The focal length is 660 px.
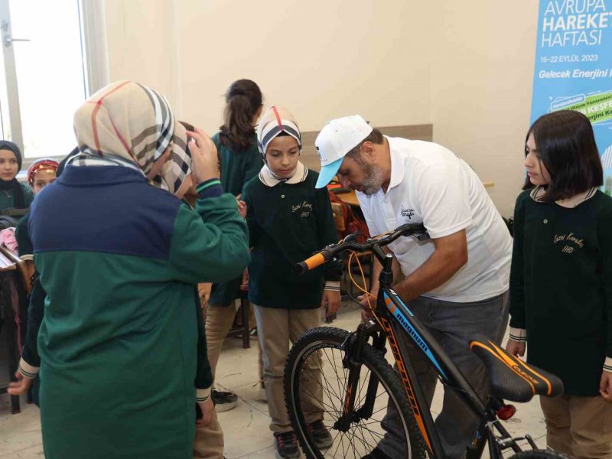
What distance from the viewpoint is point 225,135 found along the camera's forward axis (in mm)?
3218

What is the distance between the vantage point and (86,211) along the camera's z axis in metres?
1.29

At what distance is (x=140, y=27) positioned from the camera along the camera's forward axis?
450 centimetres

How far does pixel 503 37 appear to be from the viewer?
5.53m

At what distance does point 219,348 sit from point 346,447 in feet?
2.36

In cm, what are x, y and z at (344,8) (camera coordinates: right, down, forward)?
(32, -182, 549)

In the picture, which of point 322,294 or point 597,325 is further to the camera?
point 322,294

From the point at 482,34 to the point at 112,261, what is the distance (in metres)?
5.11

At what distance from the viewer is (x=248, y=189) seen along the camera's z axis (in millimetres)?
2587

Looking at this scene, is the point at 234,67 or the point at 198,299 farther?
the point at 234,67

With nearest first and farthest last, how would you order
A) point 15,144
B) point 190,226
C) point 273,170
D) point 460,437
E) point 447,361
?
point 190,226 < point 447,361 < point 460,437 < point 273,170 < point 15,144

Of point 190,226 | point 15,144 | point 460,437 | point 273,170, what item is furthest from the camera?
point 15,144

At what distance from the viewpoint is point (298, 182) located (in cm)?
254

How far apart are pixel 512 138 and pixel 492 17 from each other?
1.04 meters

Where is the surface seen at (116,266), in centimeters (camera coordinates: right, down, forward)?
(-36, 7, 129)

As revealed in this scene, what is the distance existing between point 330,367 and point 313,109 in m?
2.97

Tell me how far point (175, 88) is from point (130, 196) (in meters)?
3.56

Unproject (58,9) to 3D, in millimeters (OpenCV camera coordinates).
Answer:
(-1641, -1459, 4429)

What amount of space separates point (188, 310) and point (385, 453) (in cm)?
96

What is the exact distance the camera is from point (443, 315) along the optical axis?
2.06 m

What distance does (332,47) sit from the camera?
545cm

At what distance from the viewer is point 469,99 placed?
19.5 feet

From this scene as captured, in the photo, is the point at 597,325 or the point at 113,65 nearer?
the point at 597,325
